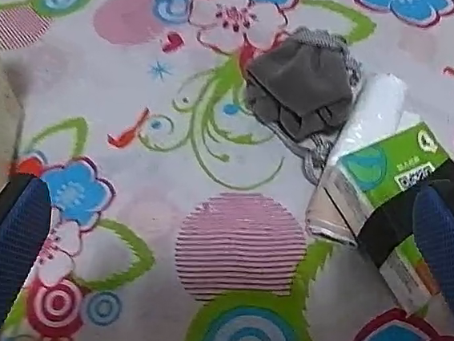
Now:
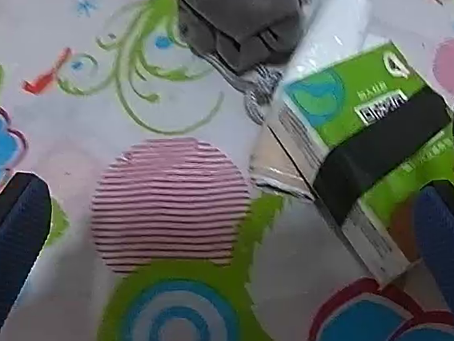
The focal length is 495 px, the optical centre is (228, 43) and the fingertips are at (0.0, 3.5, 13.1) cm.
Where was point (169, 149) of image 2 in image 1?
[239, 202]
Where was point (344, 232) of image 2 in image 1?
[382, 272]
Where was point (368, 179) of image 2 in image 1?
[403, 232]
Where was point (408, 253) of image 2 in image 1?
[430, 289]
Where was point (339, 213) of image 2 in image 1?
[378, 257]
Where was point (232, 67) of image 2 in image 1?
[292, 136]
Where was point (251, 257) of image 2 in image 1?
[306, 291]
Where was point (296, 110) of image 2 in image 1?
[349, 177]
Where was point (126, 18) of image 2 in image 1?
[197, 85]
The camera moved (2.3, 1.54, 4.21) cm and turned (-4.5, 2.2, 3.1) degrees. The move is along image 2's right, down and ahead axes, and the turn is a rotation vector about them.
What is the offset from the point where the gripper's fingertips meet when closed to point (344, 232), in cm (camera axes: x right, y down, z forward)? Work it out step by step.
Match in image 1: (382, 272)
Lens distortion: too large to triangulate
Estimated depth ≈ 14.9 cm
Right of the camera ≈ 3.8 cm
Down from the camera ≈ 6.1 cm
From the fingertips = (right, down, depth) - fingertips = (3.8, 6.1, 14.9) - (0.0, 3.5, 13.1) = (3.8, 2.6, 1.8) cm
Between the fingers? no
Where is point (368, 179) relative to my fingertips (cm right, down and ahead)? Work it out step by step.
Match in image 1: (403, 232)
Lens distortion: too large to triangulate
Estimated depth ≈ 13.9 cm
Right of the camera ≈ 4.2 cm
Down from the camera ≈ 4.0 cm
From the fingertips = (right, down, depth) - fingertips = (4.2, 4.0, 13.9) - (0.0, 3.5, 13.1) = (4.2, 0.5, 0.8) cm
Between the fingers? maybe
